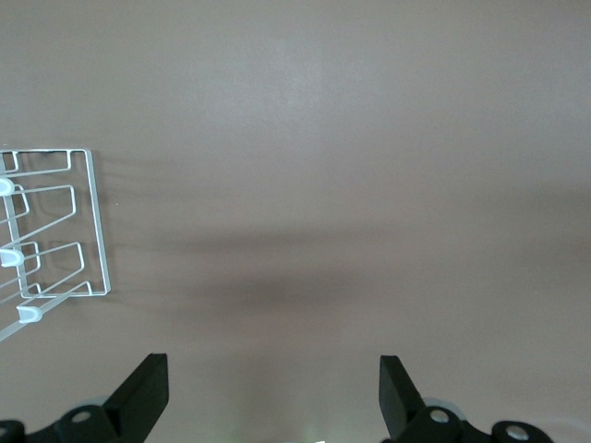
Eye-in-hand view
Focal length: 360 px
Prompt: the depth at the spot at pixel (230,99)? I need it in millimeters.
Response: Around 514 mm.

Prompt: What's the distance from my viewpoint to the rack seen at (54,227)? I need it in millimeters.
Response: Around 543 mm.

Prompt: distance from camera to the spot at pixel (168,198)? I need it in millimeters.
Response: Around 542 mm.

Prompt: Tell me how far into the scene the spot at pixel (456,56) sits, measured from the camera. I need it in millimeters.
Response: Around 511 mm.

